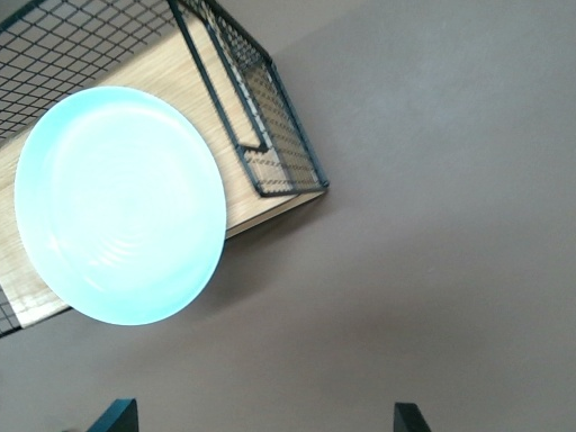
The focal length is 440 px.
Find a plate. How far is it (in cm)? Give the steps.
Position in the image: (119, 200)
Endpoints: (120, 87), (120, 324)
Size in the image = 324 − 87 = 237 px
Actual size ≈ 18.4 cm
Distance from the camera = focal length × actual size ÷ size in the image = 440 × 18.4 ÷ 237 = 34.2 cm
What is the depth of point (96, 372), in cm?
59.0
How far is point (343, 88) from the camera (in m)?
0.46
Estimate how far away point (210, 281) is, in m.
0.53
